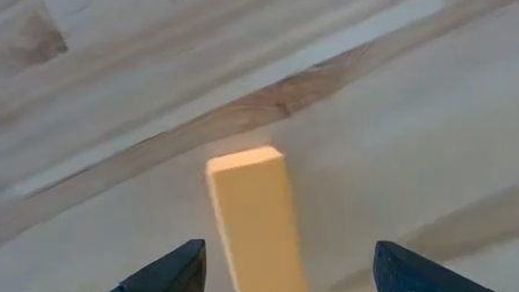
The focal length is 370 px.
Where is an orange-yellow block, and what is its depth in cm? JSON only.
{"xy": [245, 174], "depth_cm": 13.7}
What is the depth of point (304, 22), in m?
0.15
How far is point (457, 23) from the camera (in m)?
0.16
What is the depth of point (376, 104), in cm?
16.7
